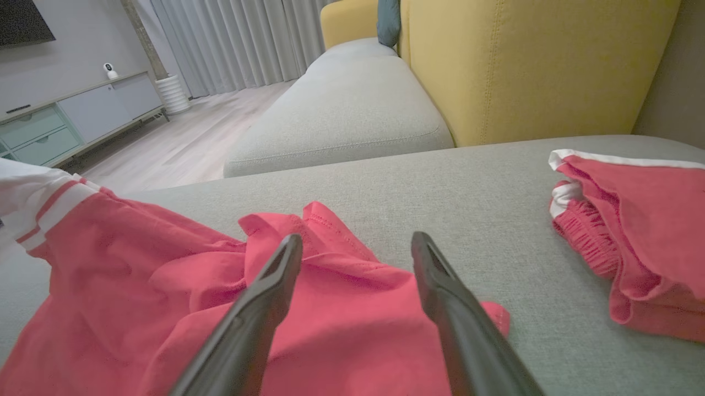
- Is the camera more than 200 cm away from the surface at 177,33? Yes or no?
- Yes.
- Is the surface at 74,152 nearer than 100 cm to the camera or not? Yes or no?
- No.
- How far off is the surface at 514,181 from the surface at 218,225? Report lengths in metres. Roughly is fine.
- 0.36 m.
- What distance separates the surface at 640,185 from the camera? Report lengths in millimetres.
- 200 mm.
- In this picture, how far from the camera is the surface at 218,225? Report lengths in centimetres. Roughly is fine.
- 33 cm.
